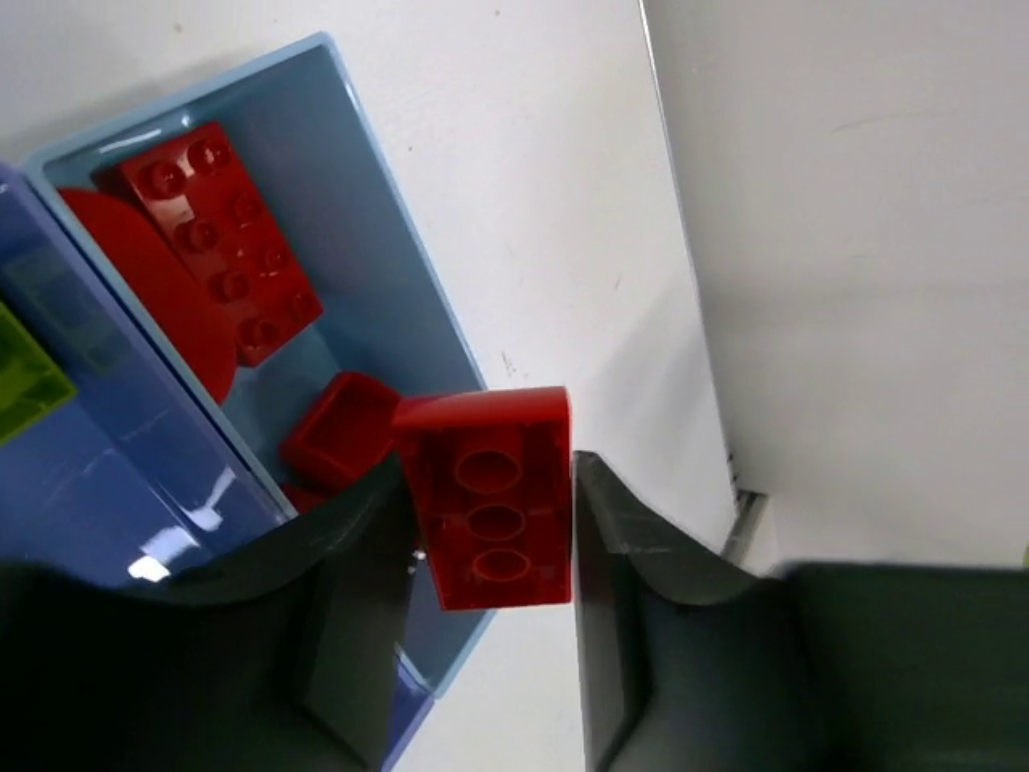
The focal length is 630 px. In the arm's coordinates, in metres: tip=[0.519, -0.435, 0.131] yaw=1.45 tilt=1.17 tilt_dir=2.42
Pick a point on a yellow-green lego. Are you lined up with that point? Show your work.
Yellow-green lego: pixel (34, 385)
Spot straight below the gripper: (296, 440)
Offset right in the picture ~ -0.067 m
Offset up in the picture ~ 0.017 m
Picture right, in the arm's axes = (cos(yaw), sin(yaw)) = (cos(1.45), sin(1.45)) = (0.121, 0.993)
Picture up, in the arm's axes = (-sin(yaw), cos(yaw)) = (-0.993, 0.121)
Move = offset right * picture right + offset up * picture up = -0.067 * (0.121, 0.993) + 0.017 * (-0.993, 0.121) = (-0.025, -0.064) m
New position = tip + move = (0.519, -0.435) + (-0.025, -0.064) = (0.494, -0.499) m
Distance to move = sqrt((-0.025)**2 + (-0.064)**2) = 0.069 m
Lined up (within 0.02 m)? 0.069 >= 0.02, so no
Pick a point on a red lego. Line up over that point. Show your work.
Red lego: pixel (487, 454)
Spot straight below the gripper: (296, 440)
Offset right in the picture ~ -0.021 m (measured in the arm's xy plane; from this camera angle, the point appears right of the landing spot)
Offset up in the picture ~ 0.005 m (measured in the arm's xy plane; from this camera angle, the point appears below the landing spot)
Picture right, in the arm's axes = (cos(yaw), sin(yaw)) = (cos(1.45), sin(1.45)) = (0.121, 0.993)
Picture up, in the arm's axes = (-sin(yaw), cos(yaw)) = (-0.993, 0.121)
Move = offset right * picture right + offset up * picture up = -0.021 * (0.121, 0.993) + 0.005 * (-0.993, 0.121) = (-0.008, -0.020) m
New position = tip + move = (0.519, -0.435) + (-0.008, -0.020) = (0.511, -0.455) m
Distance to move = sqrt((-0.008)**2 + (-0.020)**2) = 0.022 m
Lined up already (within 0.02 m)? 0.022 >= 0.02, so no
